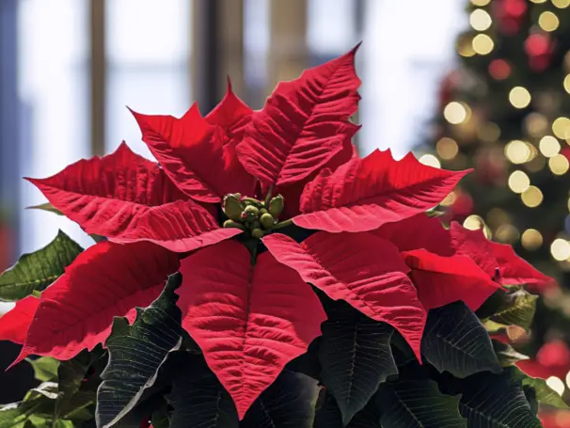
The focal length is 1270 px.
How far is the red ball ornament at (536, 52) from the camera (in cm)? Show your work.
Endpoints: (538, 32), (538, 71)
Physical size: about 14.1 cm
Size in pixels = 71 - 32 = 39 px
Distance from the camera = focal length * physical size / size in pixels = 1270 * 14.1 / 39 = 459.2 cm
